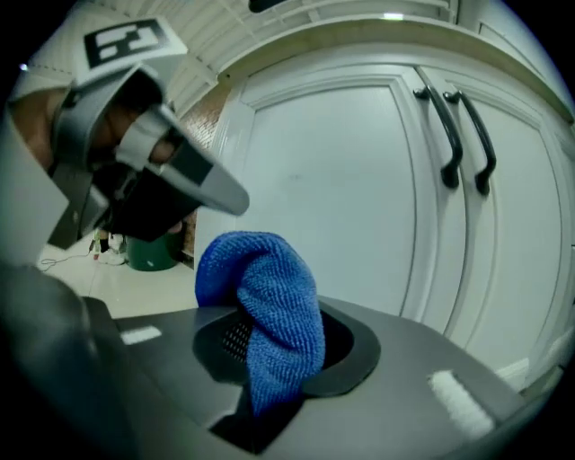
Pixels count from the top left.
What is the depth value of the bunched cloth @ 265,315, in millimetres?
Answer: Its depth is about 57 mm.
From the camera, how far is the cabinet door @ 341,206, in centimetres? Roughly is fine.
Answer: The cabinet door @ 341,206 sits about 12 cm away.
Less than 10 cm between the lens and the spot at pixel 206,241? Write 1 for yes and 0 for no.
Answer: 0
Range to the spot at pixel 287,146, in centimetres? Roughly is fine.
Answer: About 15 cm from the camera.
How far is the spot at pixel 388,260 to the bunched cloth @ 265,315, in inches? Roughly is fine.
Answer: Somewhere around 4 in.
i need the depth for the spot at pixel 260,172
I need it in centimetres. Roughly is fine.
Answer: Somewhere near 16 cm.
